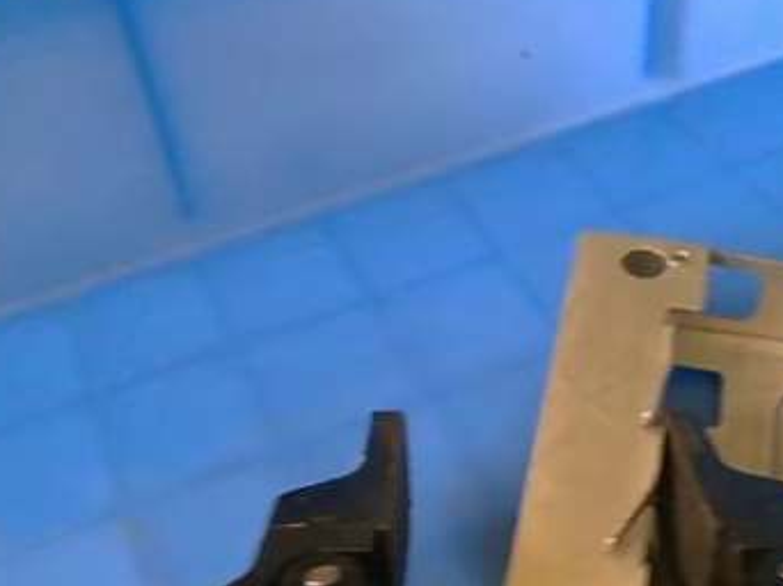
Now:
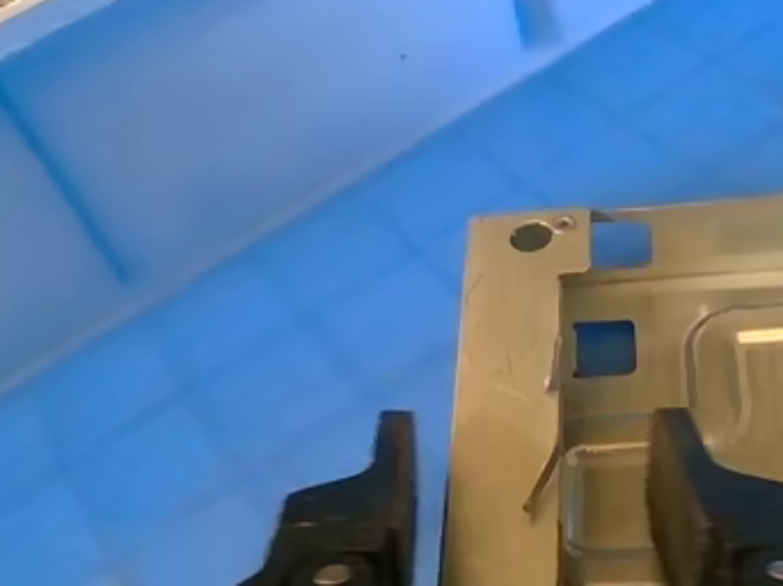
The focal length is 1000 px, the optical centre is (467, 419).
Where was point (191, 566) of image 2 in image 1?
[211, 530]
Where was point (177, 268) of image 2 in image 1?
[247, 217]
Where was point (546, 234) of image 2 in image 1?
[659, 264]
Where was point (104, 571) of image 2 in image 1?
[114, 516]
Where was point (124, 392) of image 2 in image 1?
[168, 333]
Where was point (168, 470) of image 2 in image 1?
[202, 424]
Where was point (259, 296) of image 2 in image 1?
[328, 265]
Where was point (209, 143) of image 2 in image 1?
[315, 95]
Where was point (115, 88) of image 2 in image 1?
[237, 13]
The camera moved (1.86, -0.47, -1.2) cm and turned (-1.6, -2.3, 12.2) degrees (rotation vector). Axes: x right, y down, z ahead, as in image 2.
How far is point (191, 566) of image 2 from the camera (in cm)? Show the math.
In image 1: (211, 530)
Lens distortion: small
Corrected for the turn = (211, 530) rotated by (1.6, 2.3, -12.2) degrees = (280, 548)
Parallax in x = 280 - 191 = 89 px
Pixels from centre = 280 - 467 = -187 px
Depth = (focal length × move right - pixels from centre × move ahead) / parallax = (1000 × 1.86 - (-187) × (-1.2)) / 89 = (1860 - 224.4) / 89 = 1635.6 / 89 = 18.4 cm
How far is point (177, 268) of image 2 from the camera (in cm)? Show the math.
In image 1: (247, 217)
Lens distortion: small
Corrected for the turn = (247, 217) rotated by (1.6, 2.3, -12.2) degrees = (247, 237)
Parallax in x = 247 - 177 = 70 px
Pixels from centre = 247 - 467 = -220 px
Depth = (focal length × move right - pixels from centre × move ahead) / parallax = (1000 × 1.86 - (-220) × (-1.2)) / 70 = (1860 - 264) / 70 = 1596 / 70 = 22.8 cm
